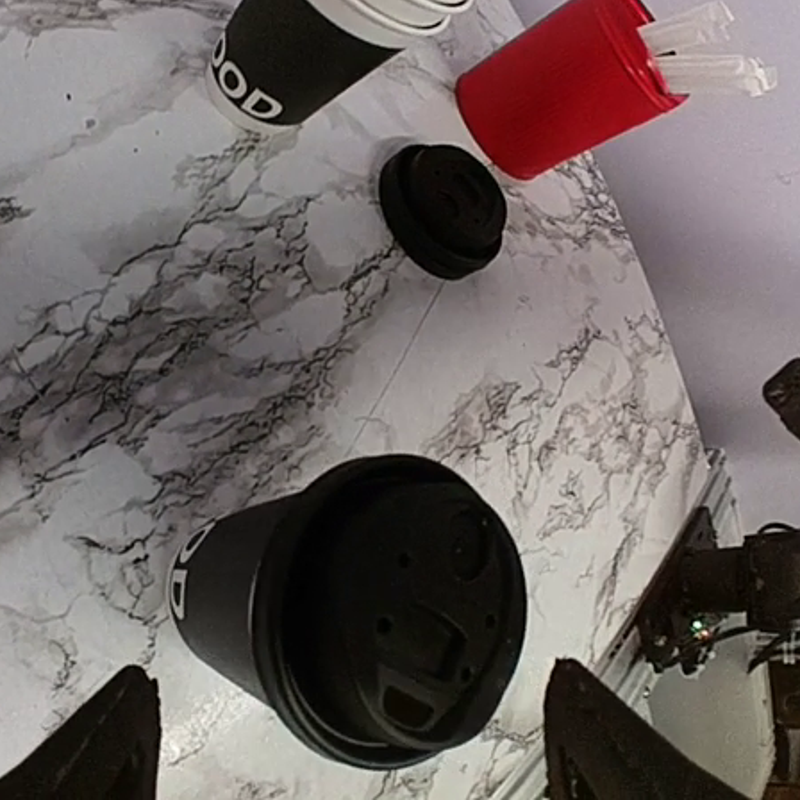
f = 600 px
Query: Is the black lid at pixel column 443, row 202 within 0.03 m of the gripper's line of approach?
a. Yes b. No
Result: b.
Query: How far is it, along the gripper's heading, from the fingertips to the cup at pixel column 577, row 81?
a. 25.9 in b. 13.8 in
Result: b.
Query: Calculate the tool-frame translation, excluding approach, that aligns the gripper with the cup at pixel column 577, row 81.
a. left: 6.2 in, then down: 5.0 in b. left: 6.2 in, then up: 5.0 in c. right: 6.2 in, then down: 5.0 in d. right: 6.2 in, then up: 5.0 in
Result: d.
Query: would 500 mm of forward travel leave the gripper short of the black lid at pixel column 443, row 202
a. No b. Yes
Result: a.
